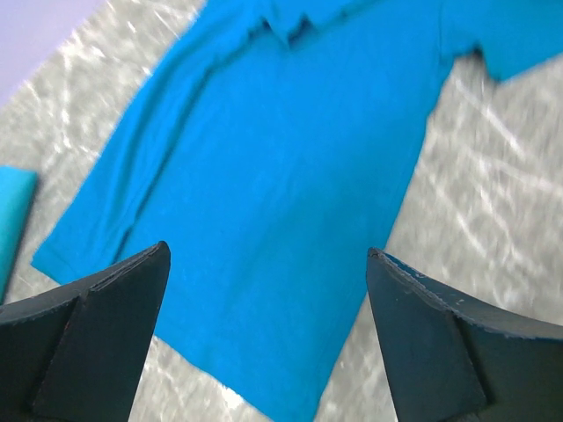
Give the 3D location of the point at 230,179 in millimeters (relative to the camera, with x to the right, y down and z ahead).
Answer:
(-53, -36, 371)

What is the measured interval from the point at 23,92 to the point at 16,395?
58.4 centimetres

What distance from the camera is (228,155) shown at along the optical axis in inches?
14.98

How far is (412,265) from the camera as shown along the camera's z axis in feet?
0.999

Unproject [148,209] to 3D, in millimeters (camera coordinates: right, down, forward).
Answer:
(-147, -4, 384)

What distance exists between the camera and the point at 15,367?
0.064 m

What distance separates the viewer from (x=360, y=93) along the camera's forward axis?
1.201ft

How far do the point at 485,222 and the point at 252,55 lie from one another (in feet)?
1.032

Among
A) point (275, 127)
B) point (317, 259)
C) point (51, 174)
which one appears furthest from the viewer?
point (51, 174)

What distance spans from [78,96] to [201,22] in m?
0.198

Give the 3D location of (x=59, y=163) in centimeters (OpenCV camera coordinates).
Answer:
(-28.6, -6.4, 44.1)

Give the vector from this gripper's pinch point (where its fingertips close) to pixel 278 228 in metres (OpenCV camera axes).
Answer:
(0.004, -0.003, 0.193)

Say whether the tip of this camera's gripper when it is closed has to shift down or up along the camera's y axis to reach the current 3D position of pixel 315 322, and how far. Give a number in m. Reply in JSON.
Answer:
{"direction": "down", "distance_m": 0.080}

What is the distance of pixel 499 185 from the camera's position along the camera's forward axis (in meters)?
0.307

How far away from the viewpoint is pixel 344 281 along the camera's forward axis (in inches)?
12.32

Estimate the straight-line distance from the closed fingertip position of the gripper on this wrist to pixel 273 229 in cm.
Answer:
19.4

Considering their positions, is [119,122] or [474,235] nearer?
[474,235]

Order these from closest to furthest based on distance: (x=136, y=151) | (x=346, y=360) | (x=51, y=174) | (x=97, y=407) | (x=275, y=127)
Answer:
(x=97, y=407)
(x=346, y=360)
(x=275, y=127)
(x=136, y=151)
(x=51, y=174)

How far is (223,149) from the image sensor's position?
0.385m

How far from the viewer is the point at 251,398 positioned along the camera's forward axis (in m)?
0.301

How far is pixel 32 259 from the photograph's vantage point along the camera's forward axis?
1.275 feet

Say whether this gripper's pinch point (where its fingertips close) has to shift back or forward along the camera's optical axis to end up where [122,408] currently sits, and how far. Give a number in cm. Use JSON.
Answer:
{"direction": "back", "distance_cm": 4.2}

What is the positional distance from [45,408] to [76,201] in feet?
1.270

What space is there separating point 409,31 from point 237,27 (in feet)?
0.675

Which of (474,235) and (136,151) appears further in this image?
(136,151)

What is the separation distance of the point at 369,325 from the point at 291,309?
0.071m

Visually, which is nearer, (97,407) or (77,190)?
(97,407)
